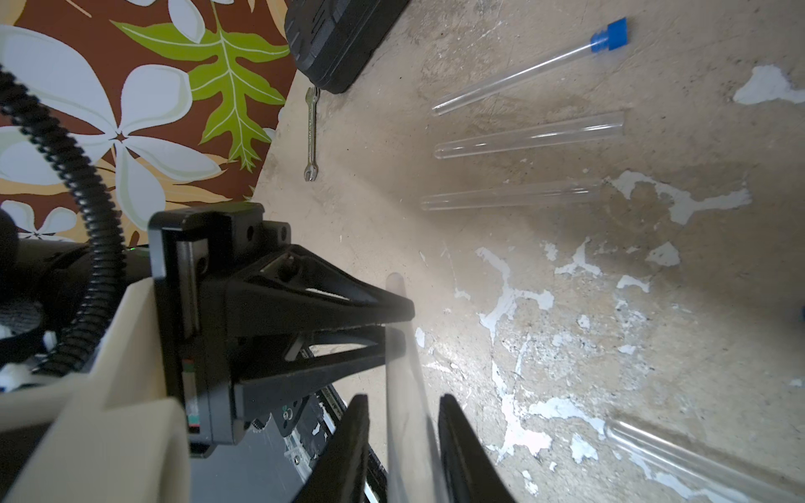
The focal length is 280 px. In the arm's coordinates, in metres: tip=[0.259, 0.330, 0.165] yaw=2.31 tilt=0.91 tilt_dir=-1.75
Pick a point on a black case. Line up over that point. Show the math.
Black case: at (344, 38)
Spot straight below the gripper: (402, 411)
Offset right in the picture ≈ -0.165 m
Offset up in the picture ≈ 0.332 m
Picture right, in the arm's axes = (cos(yaw), sin(yaw)) = (cos(2.31), sin(2.31)) = (-0.674, 0.739)
Picture up, in the arm's axes = (-sin(yaw), cos(yaw)) = (-0.739, -0.674)
Move = offset right · picture right + offset up · picture up = -0.165 · (-0.674, 0.739) + 0.332 · (-0.739, -0.674) = (-0.134, -0.346) m
Target = tip + move = (0.259, 0.330) + (-0.134, -0.346) = (0.125, -0.016) m
Distance to move = √((-0.134)² + (-0.346)²) = 0.371 m
Already lined up (within 0.02 m)? 0.371 ≥ 0.02, so no
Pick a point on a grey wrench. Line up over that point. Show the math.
Grey wrench: at (311, 130)
Spot straight below the gripper: (402, 411)
Offset right in the picture ≈ -0.289 m
Offset up in the picture ≈ 0.290 m
Picture right, in the arm's axes = (cos(yaw), sin(yaw)) = (cos(2.31), sin(2.31)) = (-0.674, 0.739)
Picture up, in the arm's axes = (-sin(yaw), cos(yaw)) = (-0.739, -0.674)
Move = offset right · picture right + offset up · picture up = -0.289 · (-0.674, 0.739) + 0.290 · (-0.739, -0.674) = (-0.020, -0.409) m
Target = tip + move = (0.259, 0.330) + (-0.020, -0.409) = (0.239, -0.079) m
Distance to move = √((-0.020)² + (-0.409)²) = 0.409 m
Already lined up (within 0.02 m)? 0.409 ≥ 0.02, so no
